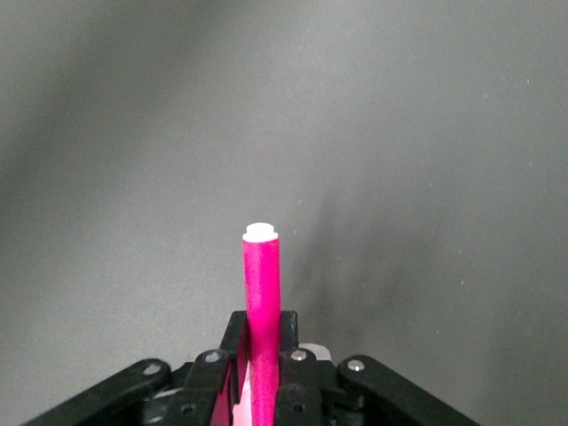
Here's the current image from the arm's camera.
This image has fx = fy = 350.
Question: What's the z-distance of point [365, 159] from the camera?
Answer: Estimated at 32.4 cm.

Question: distance from point [280, 82] to point [365, 159]?
Answer: Looks like 11.1 cm.

Question: Compute the depth of point [281, 63] in camera coordinates.
Answer: 33.7 cm or so.

Question: What distance is there between point [217, 187] and point [131, 288]?
Answer: Approximately 11.3 cm.

